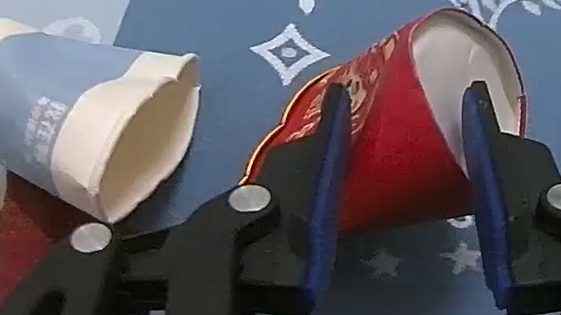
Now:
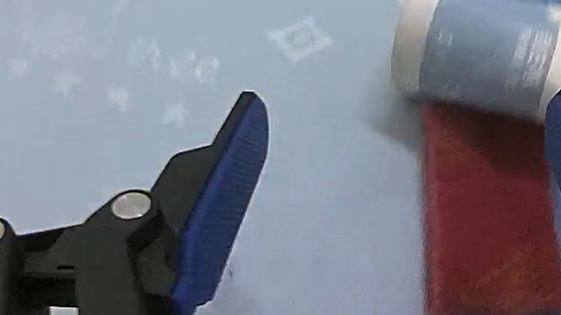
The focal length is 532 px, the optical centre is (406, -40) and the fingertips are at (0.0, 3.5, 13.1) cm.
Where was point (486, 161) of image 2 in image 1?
[46, 239]
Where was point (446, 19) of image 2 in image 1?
out of view
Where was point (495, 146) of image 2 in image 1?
[60, 224]
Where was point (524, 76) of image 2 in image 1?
[35, 153]
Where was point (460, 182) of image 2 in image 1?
[13, 261]
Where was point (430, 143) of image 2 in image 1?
[1, 216]
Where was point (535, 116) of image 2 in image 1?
[59, 195]
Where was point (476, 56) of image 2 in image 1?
[5, 128]
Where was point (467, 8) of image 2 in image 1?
[8, 72]
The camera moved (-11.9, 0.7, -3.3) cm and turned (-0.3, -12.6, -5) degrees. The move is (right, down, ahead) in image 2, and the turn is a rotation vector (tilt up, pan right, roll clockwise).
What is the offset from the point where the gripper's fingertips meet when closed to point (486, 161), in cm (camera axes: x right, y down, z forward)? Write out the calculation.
In image 1: (46, 239)
Lens distortion: too large to triangulate
Estimated depth ≈ 17.6 cm
Right of the camera ≈ 2.8 cm
Down from the camera ≈ 7.1 cm
Offset = (right, down, depth) - fingertips = (2.8, 7.1, 17.6) - (0.0, 3.5, 13.1) = (2.8, 3.6, 4.5) cm
Between the fingers? no
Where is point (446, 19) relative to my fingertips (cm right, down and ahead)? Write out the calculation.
In image 1: out of view, so can't triangulate
Estimated depth ≈ 18.5 cm
Right of the camera = (x - centre x) · depth / focal length = (446 - 406) · 18.5 / 532 = 1.4 cm
Down from the camera = (y - centre y) · depth / focal length = (19 - (-40)) · 18.5 / 532 = 2.1 cm
Offset = (right, down, depth) - fingertips = (1.4, 2.1, 18.5) - (0.0, 3.5, 13.1) = (1.4, -1.4, 5.4) cm
Between the fingers? no
